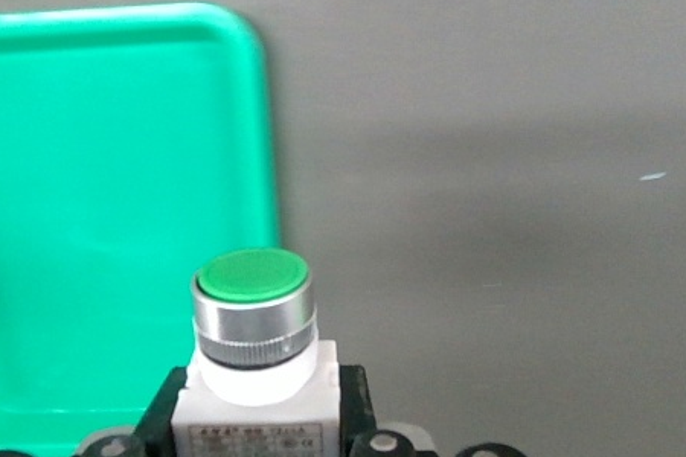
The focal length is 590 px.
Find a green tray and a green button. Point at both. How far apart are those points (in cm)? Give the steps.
Green tray: at (72, 157), depth ≈ 41.6 cm
Green button: at (255, 274), depth ≈ 13.8 cm
Offset across the image ≈ 16.0 cm
Depth offset = 41.6 − 13.8 = 27.8 cm
Distance = √(offset across the image² + depth offset²) = √(16.0² + 27.8²) = 32.1 cm
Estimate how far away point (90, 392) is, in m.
0.474
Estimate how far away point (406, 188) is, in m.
0.415
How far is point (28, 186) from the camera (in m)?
0.424
